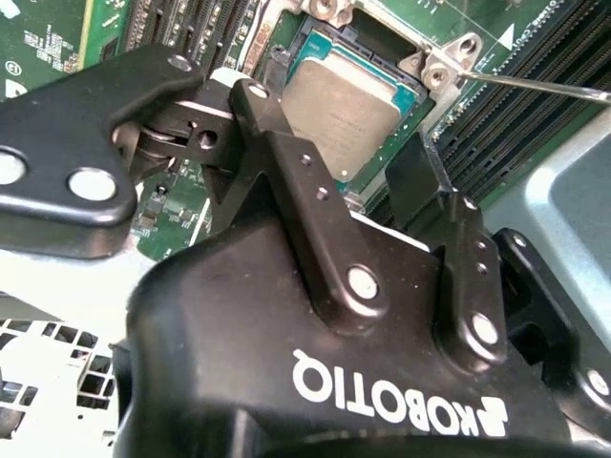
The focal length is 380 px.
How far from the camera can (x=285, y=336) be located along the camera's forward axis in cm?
6.6

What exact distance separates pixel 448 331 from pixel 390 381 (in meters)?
0.020

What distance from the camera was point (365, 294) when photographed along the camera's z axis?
0.238 ft

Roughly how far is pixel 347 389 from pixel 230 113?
86 millimetres

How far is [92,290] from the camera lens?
0.229ft

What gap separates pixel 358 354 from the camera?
0.233 ft

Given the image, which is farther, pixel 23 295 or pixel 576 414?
pixel 576 414

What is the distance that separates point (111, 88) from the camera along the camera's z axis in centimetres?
8.8

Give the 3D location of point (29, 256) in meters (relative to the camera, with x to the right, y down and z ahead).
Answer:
(-0.052, 0.006, 0.070)

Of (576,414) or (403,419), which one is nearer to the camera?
(403,419)

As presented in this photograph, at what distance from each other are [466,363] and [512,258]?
0.061 m

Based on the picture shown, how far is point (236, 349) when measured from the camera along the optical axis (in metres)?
0.060

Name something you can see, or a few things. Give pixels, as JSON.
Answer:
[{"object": "small square silver-topped cpu", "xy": [339, 105]}]

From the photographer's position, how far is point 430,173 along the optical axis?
0.141 m

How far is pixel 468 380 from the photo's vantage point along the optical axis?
80mm

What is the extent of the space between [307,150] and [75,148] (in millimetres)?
52

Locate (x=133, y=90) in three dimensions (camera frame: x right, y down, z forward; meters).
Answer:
(-0.042, -0.032, 0.091)
